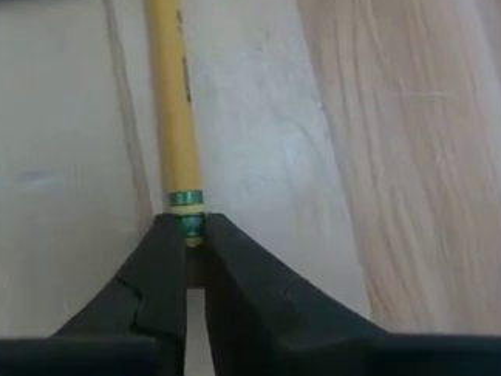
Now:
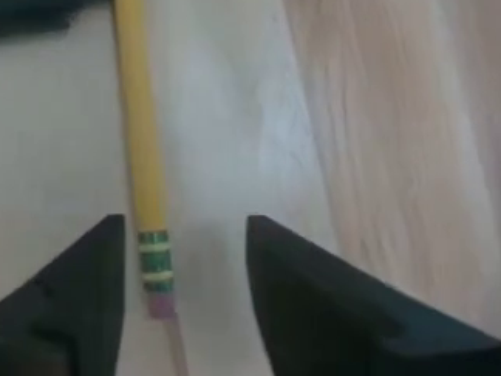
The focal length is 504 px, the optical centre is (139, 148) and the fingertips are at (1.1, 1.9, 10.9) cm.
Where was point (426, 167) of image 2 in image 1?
[451, 139]
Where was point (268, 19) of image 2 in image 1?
out of view
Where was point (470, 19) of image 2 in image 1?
out of view
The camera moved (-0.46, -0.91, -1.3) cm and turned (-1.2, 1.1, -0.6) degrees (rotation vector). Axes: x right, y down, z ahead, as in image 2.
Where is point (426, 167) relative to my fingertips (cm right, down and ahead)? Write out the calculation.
Same point in image 1: (451, 139)
Lens distortion: small
Without the rotation = (451, 139) rotated by (1.2, -1.1, 0.6) degrees = (438, 132)
Parallax in y = 132 − 167 = -35 px
Pixels from centre = 132 − 148 = -16 px
Depth = (focal length × move down − pixels from centre × move ahead) ÷ parallax = (504 × (-0.91) − (-16) × (-1.3)) ÷ (-35) = (-458.64 − 20.8) ÷ (-35) = -479.44 ÷ (-35) = 13.7 cm
Right of the camera = (x − centre x) × depth ÷ focal length = (426 − 139) × 13.7 ÷ 504 = 7.8 cm
Down from the camera = (y − centre y) × depth ÷ focal length = (167 − 148) × 13.7 ÷ 504 = 0.5 cm
Offset = (right, down, depth) − fingertips = (7.8, 0.5, 13.7) − (1.1, 1.9, 10.9) = (6.7, -1.4, 2.8) cm
Between the fingers? no
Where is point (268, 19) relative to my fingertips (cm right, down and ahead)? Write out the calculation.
Same point in image 1: out of view, so can't triangulate
Depth ≈ 13.5 cm
Right of the camera = (x − centre x) × depth ÷ focal length = (268 − 139) × 13.5 ÷ 504 = 3.5 cm
Down from the camera = (y − centre y) × depth ÷ focal length = (19 − 148) × 13.5 ÷ 504 = -3.5 cm
Offset = (right, down, depth) − fingertips = (3.5, -3.5, 13.5) − (1.1, 1.9, 10.9) = (2.4, -5.4, 2.6) cm
Between the fingers? no
